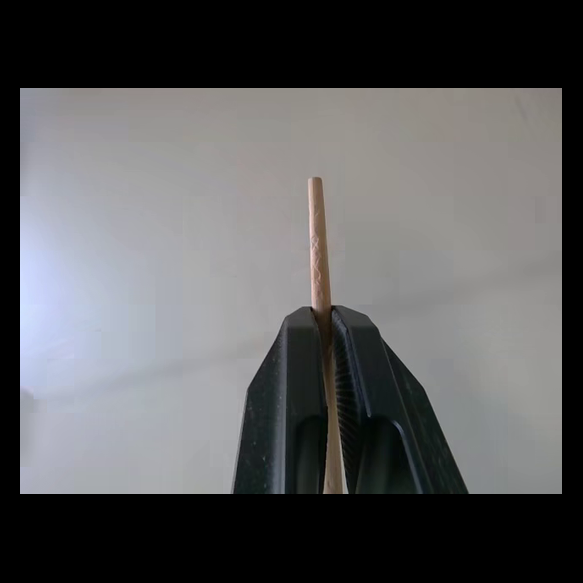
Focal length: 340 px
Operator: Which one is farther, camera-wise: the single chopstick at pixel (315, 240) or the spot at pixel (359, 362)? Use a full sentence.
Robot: Checking the single chopstick at pixel (315, 240) against the spot at pixel (359, 362), the farther from the camera turns out to be the single chopstick at pixel (315, 240).
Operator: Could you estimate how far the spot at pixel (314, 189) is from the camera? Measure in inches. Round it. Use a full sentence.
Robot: The spot at pixel (314, 189) has a depth from the camera of 5 inches.
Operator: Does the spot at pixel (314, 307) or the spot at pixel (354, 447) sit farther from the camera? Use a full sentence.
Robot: Between the spot at pixel (314, 307) and the spot at pixel (354, 447), the greater distance from the camera belongs to the spot at pixel (314, 307).
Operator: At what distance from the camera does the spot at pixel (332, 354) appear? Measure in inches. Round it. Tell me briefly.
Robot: The depth of the spot at pixel (332, 354) is 4 inches.
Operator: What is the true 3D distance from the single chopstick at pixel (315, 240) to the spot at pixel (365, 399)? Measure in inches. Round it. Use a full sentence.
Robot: Taking depth into account, the single chopstick at pixel (315, 240) and the spot at pixel (365, 399) are 2 inches apart.
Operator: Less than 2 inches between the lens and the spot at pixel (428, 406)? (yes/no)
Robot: no
